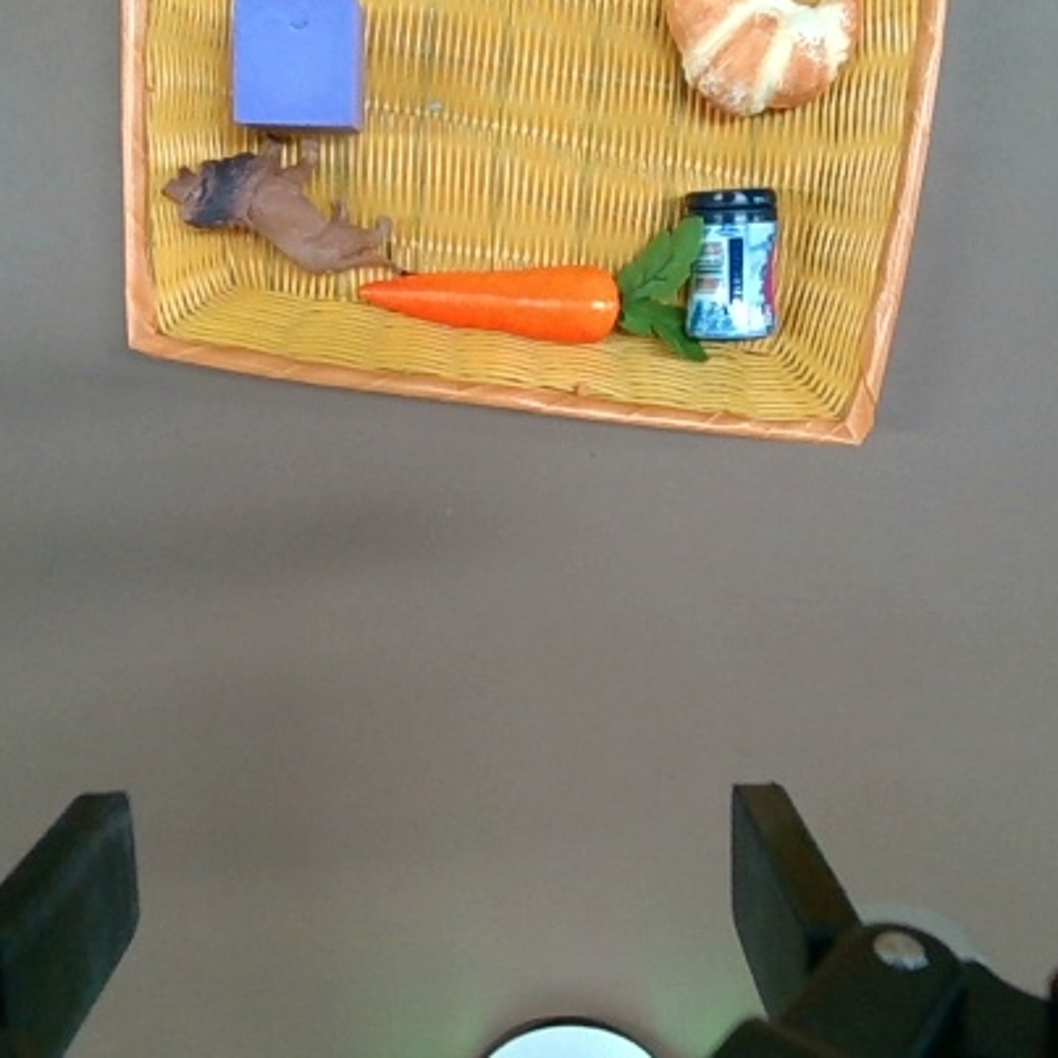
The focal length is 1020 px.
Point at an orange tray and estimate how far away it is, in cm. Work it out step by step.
Location: (891, 192)
Opposite edges: (122, 54), (925, 150)
Size in pixels = √((925 − 122)² + (150 − 54)²) = 809 px
Actual size ≈ 39.9 cm
Distance = focal length × actual size / size in pixels = 1020 × 39.9 / 809 = 50.3 cm
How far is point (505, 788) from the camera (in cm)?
64.6
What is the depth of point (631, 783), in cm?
64.6
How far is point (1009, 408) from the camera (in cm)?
59.5
